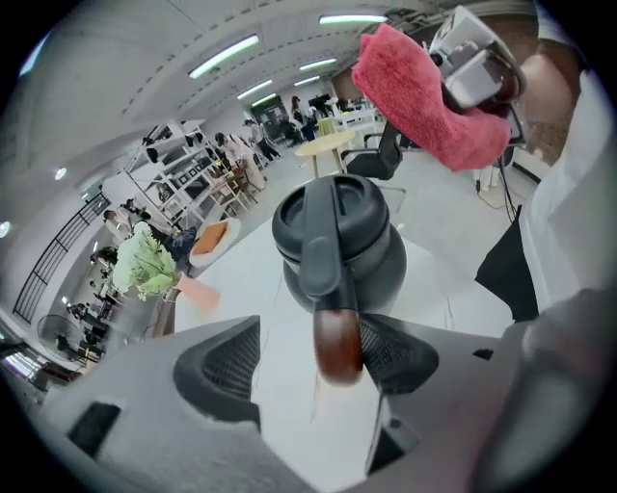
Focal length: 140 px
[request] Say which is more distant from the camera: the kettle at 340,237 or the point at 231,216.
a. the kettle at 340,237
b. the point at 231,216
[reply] b. the point at 231,216
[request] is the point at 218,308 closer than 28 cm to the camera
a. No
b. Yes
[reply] a. No
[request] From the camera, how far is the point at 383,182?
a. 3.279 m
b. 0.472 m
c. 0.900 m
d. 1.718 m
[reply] d. 1.718 m
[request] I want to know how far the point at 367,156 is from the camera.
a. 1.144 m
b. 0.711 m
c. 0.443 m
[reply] a. 1.144 m
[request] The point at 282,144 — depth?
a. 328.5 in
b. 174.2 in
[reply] b. 174.2 in
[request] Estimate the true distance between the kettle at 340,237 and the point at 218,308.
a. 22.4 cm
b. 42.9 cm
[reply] b. 42.9 cm
